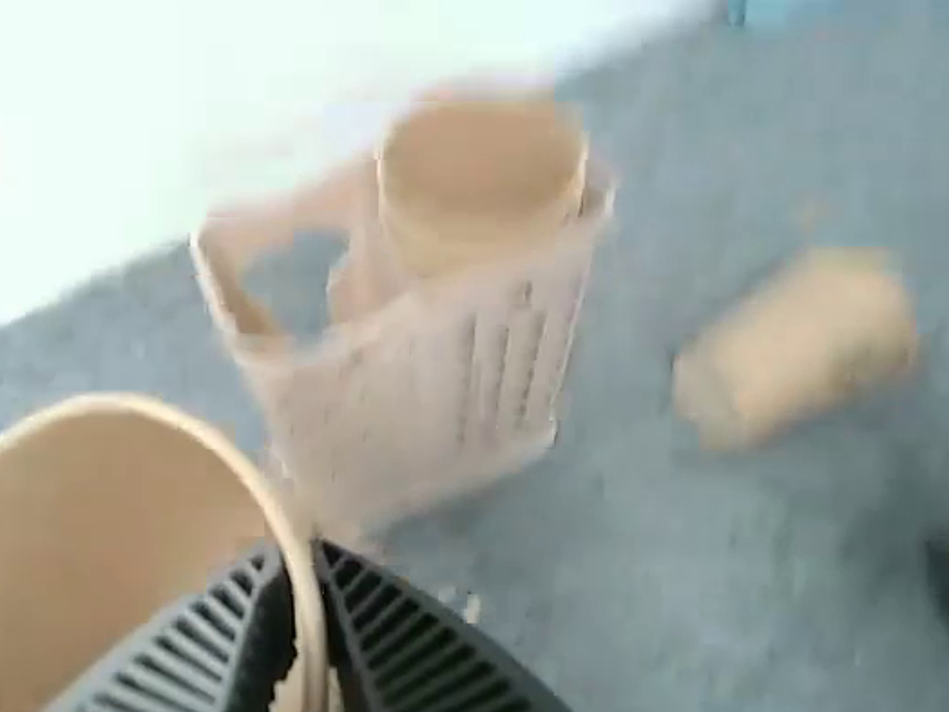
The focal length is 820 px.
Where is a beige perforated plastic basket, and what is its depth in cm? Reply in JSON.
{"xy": [422, 397], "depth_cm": 36.8}
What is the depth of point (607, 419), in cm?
40.7
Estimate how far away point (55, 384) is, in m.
0.448
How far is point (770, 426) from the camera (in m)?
0.399
